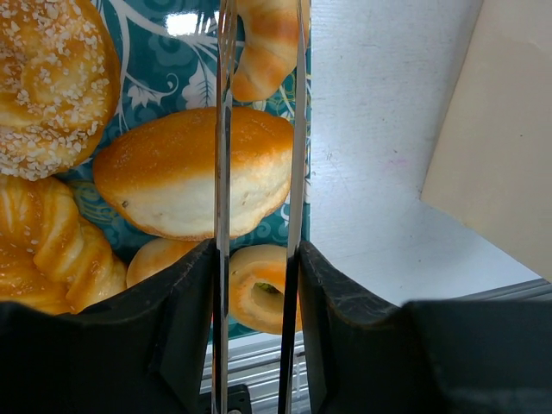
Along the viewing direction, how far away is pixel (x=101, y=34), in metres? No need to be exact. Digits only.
0.16
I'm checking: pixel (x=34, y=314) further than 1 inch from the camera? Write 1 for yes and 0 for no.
1
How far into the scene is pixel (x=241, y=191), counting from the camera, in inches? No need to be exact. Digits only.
9
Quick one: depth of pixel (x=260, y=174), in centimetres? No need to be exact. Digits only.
22
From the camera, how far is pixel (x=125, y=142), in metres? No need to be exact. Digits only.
0.22
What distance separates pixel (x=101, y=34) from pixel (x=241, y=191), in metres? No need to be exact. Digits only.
0.11
